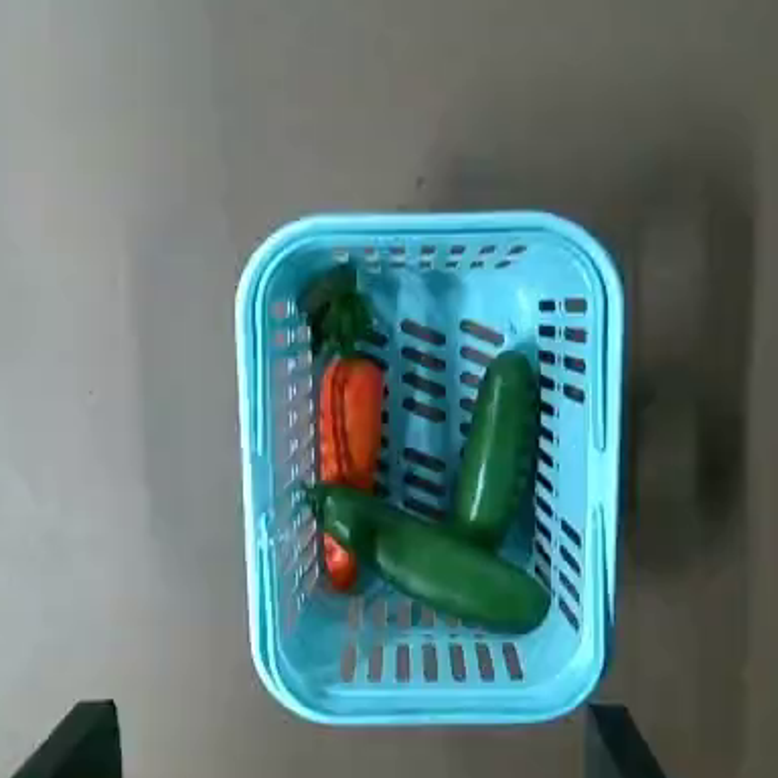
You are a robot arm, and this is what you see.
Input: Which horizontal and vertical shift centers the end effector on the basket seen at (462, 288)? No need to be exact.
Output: 51 millimeters to the right; 110 millimeters up
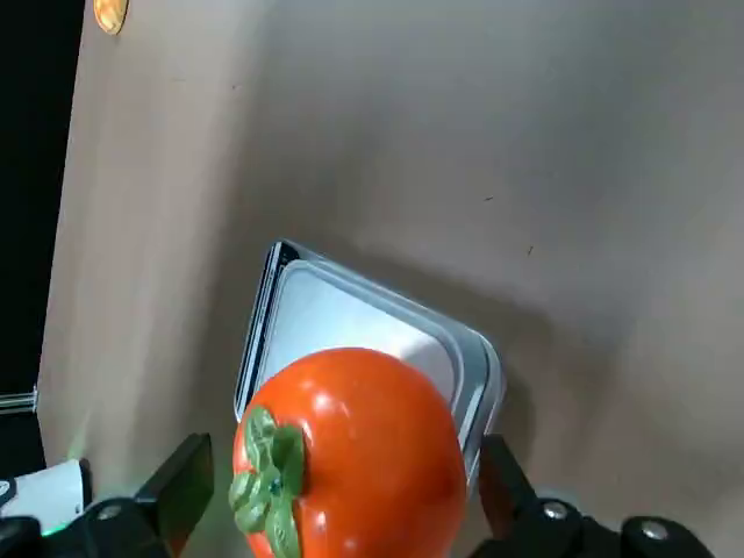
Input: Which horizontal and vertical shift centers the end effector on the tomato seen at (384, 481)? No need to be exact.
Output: 12 millimeters to the right; 5 millimeters down
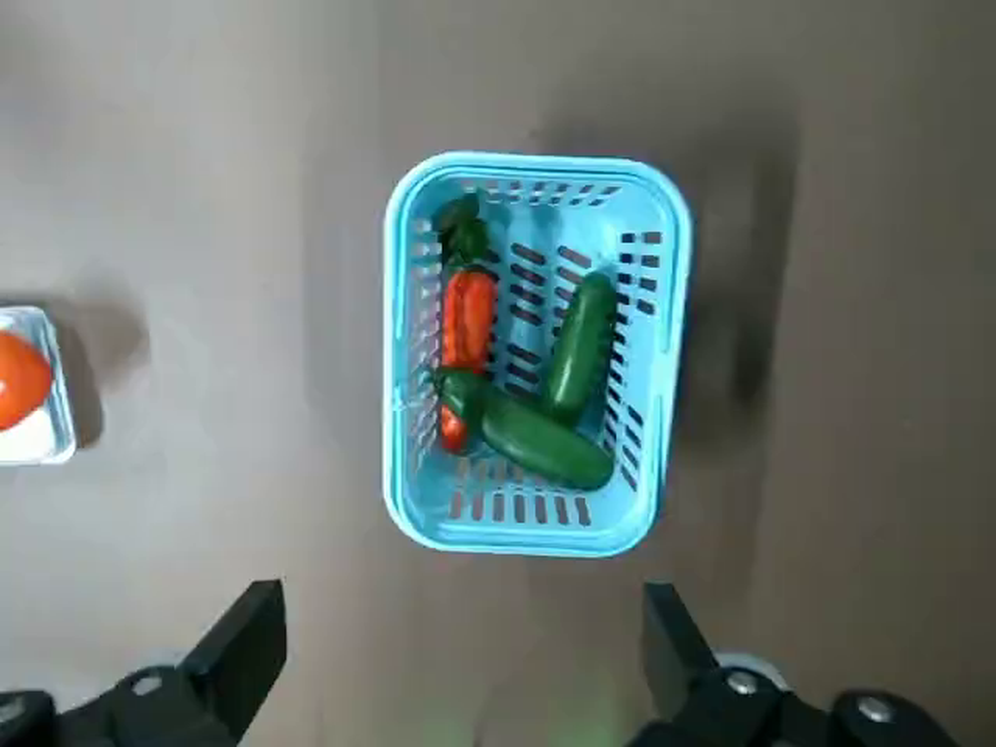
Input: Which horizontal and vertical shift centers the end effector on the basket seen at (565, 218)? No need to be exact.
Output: 65 millimeters to the right; 149 millimeters up
